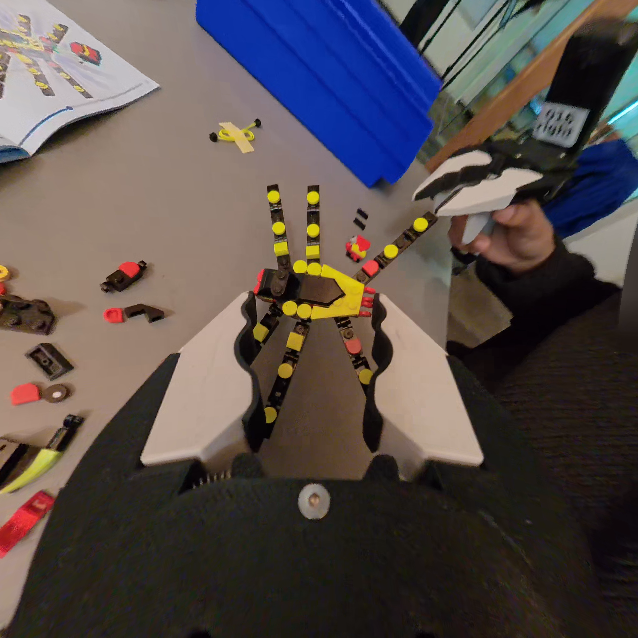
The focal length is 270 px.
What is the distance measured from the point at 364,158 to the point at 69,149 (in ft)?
0.94

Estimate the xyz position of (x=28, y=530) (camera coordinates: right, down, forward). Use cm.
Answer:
(-10.8, 7.8, 9.9)

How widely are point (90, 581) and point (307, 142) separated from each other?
0.38 metres

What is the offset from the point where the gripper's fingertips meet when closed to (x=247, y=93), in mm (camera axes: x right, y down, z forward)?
(-79, -234, 143)

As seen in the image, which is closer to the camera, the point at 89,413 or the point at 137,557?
the point at 137,557

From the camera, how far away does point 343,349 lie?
22.7 cm

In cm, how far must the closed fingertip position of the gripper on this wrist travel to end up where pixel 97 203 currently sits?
14.6

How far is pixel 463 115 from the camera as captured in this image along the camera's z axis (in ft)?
14.34

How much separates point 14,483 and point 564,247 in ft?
1.50

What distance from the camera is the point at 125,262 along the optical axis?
0.16 m

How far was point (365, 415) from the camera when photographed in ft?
0.30

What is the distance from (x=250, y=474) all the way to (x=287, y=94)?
0.39m

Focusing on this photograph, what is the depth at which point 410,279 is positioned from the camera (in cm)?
33.3

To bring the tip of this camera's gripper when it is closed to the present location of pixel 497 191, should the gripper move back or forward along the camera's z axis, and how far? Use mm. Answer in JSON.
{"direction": "forward", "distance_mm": 62}

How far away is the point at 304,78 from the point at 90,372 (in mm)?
349

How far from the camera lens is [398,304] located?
0.979 ft

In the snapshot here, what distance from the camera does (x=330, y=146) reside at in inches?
13.42

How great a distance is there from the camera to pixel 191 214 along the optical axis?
0.644 ft

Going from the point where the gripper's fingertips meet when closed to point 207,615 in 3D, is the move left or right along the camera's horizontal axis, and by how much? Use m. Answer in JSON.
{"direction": "left", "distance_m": 0.016}

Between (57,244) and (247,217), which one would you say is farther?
(247,217)

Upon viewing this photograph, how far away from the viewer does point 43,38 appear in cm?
18.4

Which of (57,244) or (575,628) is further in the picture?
(57,244)

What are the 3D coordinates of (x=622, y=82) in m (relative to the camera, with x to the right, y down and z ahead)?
(4.254, -3.318, 3.752)

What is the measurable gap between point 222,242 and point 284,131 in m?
0.19

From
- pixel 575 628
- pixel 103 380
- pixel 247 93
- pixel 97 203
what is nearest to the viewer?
pixel 575 628

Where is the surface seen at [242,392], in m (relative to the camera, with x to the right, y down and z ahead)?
(-0.022, 0.021, 0.077)

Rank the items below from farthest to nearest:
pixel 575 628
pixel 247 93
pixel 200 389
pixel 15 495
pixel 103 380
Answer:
1. pixel 247 93
2. pixel 103 380
3. pixel 15 495
4. pixel 200 389
5. pixel 575 628
